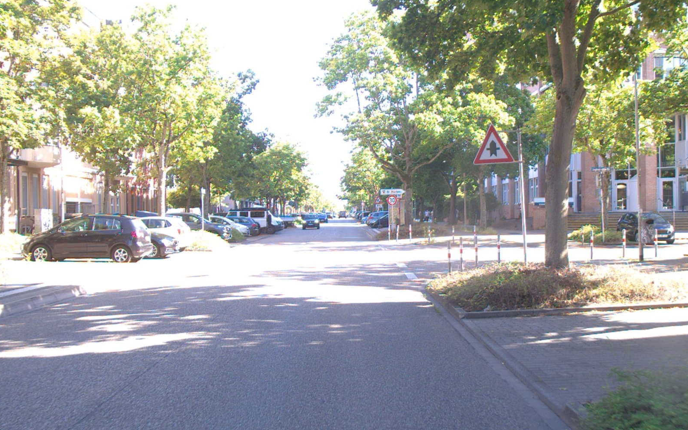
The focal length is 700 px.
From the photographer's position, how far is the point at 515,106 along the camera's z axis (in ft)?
142

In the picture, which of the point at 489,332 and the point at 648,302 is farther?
the point at 648,302

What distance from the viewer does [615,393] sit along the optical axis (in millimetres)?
5091

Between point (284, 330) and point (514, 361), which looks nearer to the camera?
point (514, 361)

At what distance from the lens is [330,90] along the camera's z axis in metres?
40.2

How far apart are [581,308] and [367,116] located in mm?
34655

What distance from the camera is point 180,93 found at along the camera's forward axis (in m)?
29.2

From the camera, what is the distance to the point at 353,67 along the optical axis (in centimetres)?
3969

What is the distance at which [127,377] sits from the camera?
6.78m

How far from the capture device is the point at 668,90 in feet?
71.5

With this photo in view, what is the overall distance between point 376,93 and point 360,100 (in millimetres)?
1120

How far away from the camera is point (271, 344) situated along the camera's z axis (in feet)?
28.0

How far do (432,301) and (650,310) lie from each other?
3751 millimetres

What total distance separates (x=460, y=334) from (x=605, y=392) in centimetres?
350

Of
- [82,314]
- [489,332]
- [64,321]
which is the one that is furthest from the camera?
[82,314]

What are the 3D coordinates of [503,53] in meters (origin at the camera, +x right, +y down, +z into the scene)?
(3.68, -3.55, 15.93)

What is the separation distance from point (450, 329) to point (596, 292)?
2.98 metres

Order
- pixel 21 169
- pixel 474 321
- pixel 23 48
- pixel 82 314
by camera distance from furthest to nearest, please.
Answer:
pixel 21 169, pixel 23 48, pixel 82 314, pixel 474 321

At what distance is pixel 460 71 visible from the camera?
16.2m

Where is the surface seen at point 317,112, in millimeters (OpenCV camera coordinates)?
(-1491, -5425, 39075)

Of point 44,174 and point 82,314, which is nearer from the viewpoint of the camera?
point 82,314

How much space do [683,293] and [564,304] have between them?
1.94m

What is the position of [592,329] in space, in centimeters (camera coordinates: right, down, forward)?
(322, 141, 889)
